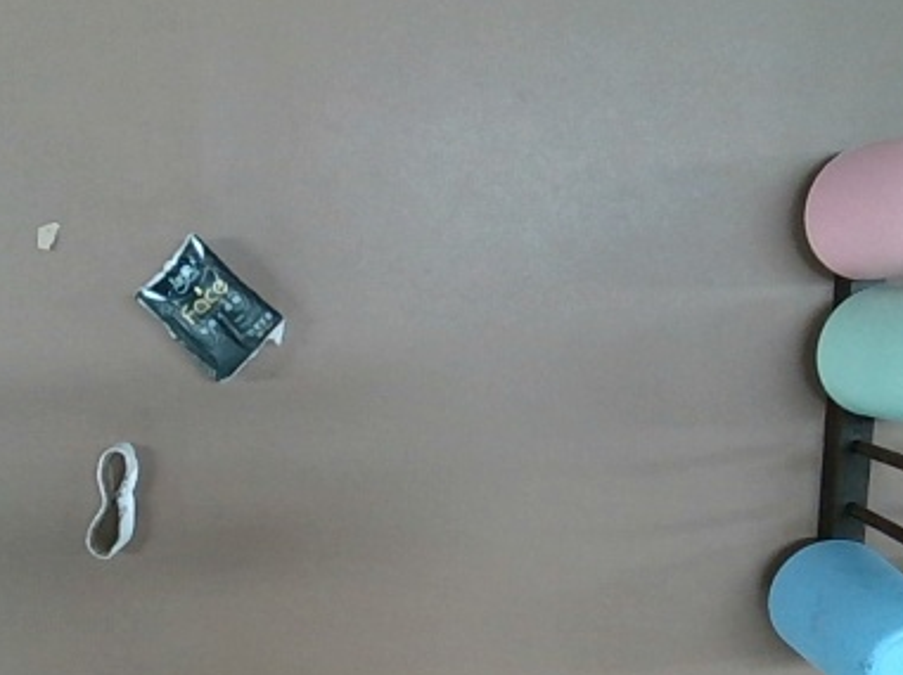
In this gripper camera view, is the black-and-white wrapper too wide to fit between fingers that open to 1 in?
Yes
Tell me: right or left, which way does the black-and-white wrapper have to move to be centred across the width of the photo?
right
